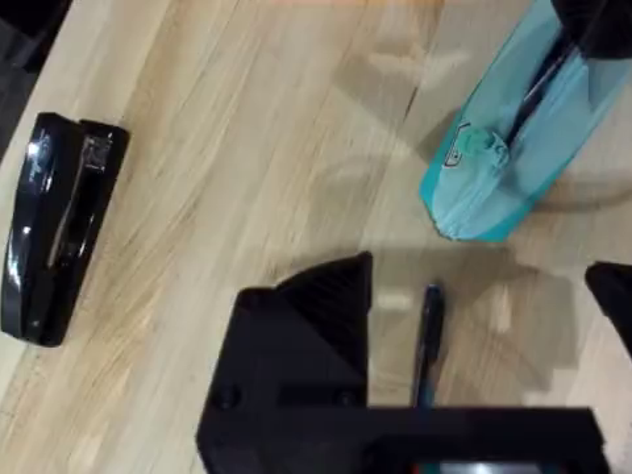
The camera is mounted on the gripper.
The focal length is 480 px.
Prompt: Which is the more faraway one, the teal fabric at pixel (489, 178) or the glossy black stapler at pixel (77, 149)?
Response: the glossy black stapler

